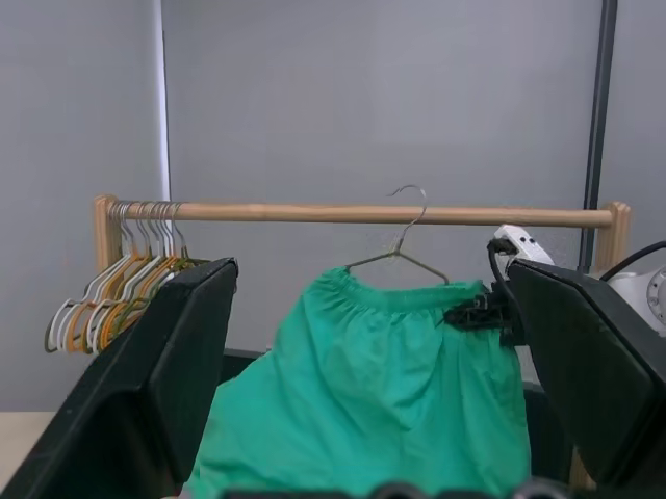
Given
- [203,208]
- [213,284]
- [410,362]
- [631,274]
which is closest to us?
[213,284]

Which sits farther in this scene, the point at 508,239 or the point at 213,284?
the point at 508,239

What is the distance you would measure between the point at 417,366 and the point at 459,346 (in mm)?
49

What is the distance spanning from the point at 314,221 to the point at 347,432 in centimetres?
29.4

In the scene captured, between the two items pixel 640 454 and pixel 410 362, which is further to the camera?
pixel 410 362

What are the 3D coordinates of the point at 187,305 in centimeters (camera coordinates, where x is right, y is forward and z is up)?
(-2.5, 7.3, -1.0)

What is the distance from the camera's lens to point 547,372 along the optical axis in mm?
86

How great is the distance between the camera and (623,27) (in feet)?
2.713

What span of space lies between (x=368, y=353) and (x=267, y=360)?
126mm

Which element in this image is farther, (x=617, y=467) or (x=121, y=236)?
(x=121, y=236)

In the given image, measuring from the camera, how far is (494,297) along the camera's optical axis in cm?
40.2

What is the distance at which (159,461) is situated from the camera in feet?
0.223

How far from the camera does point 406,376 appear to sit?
435mm

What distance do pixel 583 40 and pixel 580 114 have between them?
155mm

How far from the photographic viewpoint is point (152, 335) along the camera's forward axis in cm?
6.7

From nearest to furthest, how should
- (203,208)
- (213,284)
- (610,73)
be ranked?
(213,284) → (203,208) → (610,73)

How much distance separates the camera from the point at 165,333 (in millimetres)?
67

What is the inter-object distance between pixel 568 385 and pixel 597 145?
99.7 centimetres

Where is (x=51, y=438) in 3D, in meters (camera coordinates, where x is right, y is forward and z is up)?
(-0.038, 0.055, -0.026)

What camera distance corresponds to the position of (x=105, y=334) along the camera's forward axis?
50.0cm

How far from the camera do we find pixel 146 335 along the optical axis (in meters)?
0.067

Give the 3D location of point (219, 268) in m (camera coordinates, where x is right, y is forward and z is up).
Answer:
(-0.025, 0.091, -0.004)

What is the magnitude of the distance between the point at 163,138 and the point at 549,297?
118.1 centimetres
